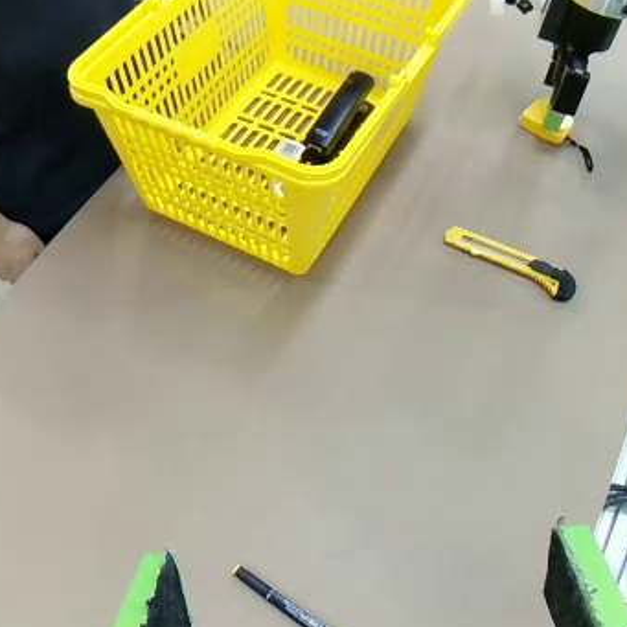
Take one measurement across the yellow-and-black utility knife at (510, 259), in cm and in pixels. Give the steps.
True span ≈ 14.6 cm
Edges: (449, 228), (575, 292)
Span in the image = √((575 − 449)² + (292 − 228)²) = 141 px
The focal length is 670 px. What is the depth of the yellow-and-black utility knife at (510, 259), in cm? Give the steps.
Depth = focal length × true span / span in the image = 670 × 14.6 / 141 = 69.4 cm
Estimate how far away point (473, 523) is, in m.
0.538
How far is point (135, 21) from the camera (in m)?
0.538
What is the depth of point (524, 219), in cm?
69.5
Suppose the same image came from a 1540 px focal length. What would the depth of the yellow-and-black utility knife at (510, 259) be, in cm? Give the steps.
Depth = focal length × true span / span in the image = 1540 × 14.6 / 141 = 159.5 cm
